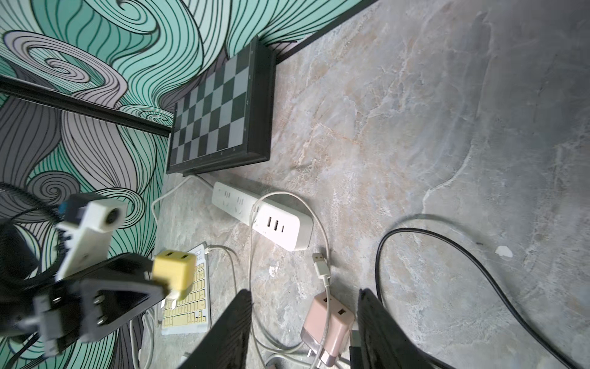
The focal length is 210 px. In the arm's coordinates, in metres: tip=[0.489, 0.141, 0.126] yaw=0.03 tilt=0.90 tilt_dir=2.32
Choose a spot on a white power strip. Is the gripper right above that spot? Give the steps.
White power strip: pixel (285, 226)
Where the gripper would land: (391, 260)
Offset right in the picture ≈ -0.115 m
Offset up in the picture ≈ 0.027 m
Picture right, in the arm's axes = (cos(yaw), sin(yaw)) = (cos(0.03), sin(0.03)) = (1.000, 0.030)
Picture up, in the arm's axes = (-sin(yaw), cos(yaw)) = (-0.030, 1.000)
Move = offset right · picture right + offset up · picture up = -0.115 · (1.000, 0.030) + 0.027 · (-0.030, 1.000) = (-0.116, 0.024) m
Target = tip + move = (0.489, 0.141) + (-0.116, 0.024) = (0.373, 0.165) m
Length of the move = √((-0.116)² + 0.024²) = 0.118 m
Lined up (within 0.02 m)? 0.118 ≥ 0.02, so no
